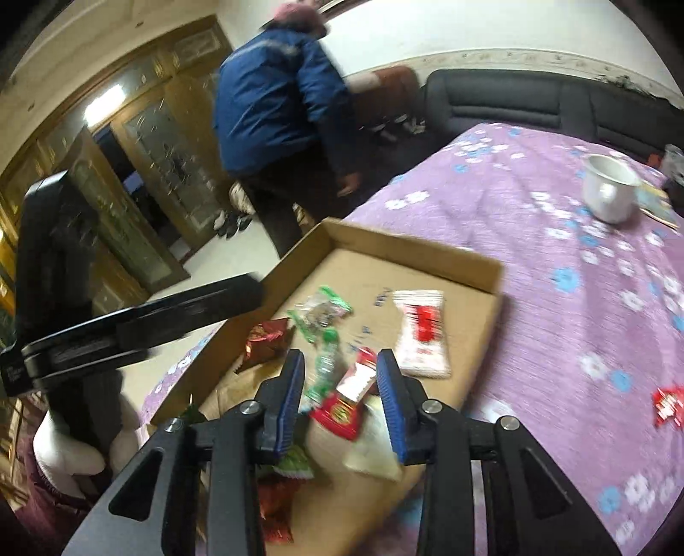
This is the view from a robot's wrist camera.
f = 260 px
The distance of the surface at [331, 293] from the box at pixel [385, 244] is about 72 mm.
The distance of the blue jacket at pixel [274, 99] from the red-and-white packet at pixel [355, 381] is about 854 mm.
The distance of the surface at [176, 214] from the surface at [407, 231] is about 2942 mm.
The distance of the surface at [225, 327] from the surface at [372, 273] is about 157 mm.
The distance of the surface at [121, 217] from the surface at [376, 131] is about 2298 mm.
